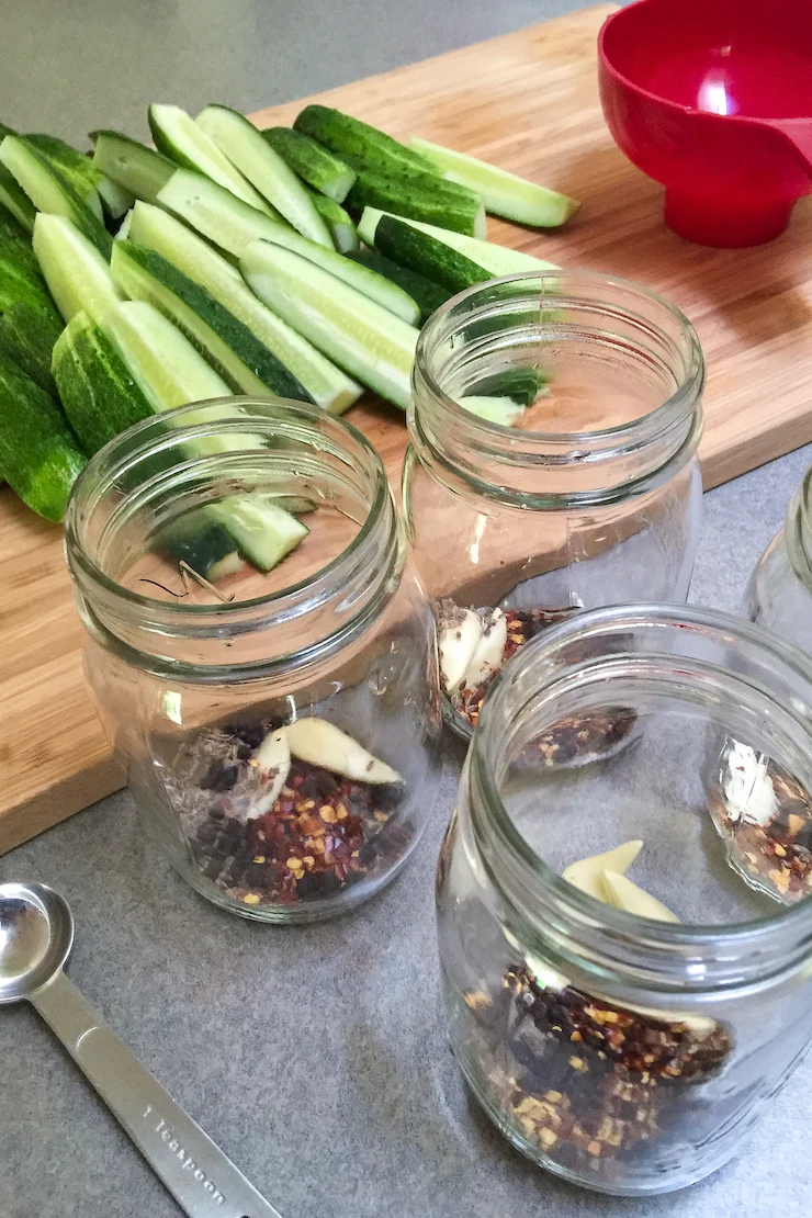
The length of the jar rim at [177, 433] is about 7.3 centimeters.
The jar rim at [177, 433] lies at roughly 35.2 centimeters from the camera.
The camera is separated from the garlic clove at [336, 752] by 35.0 centimeters.
